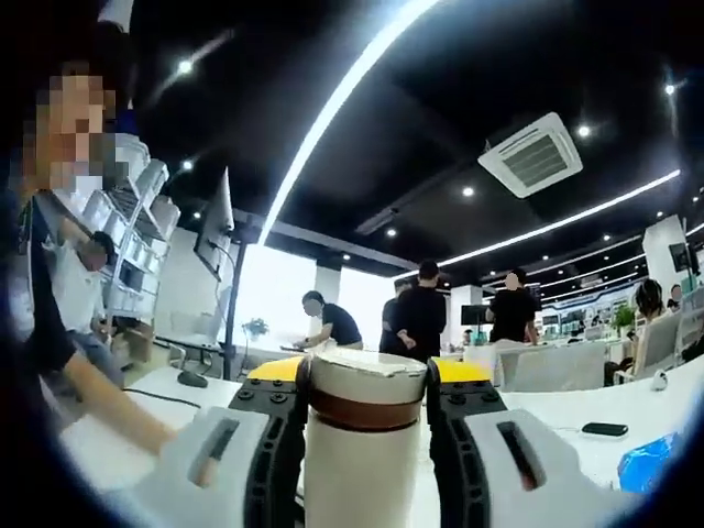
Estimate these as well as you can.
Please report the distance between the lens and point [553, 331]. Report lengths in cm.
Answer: Roughly 378.2 centimeters from the viewpoint.
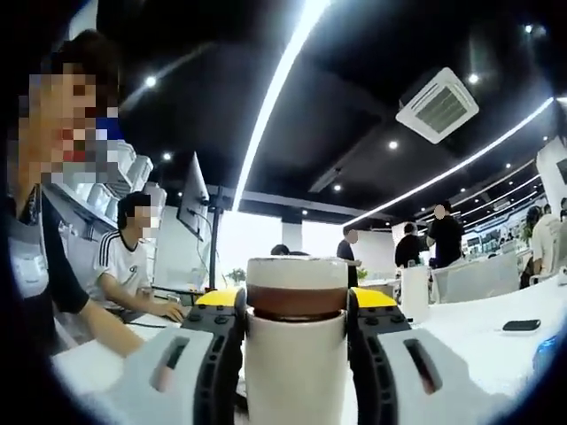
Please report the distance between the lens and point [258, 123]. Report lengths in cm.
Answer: Roughly 191.8 centimeters from the viewpoint.
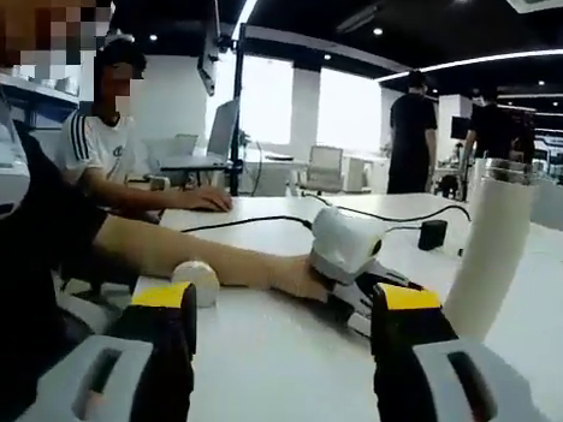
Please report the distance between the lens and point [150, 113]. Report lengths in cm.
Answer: Roughly 369.6 centimeters from the viewpoint.
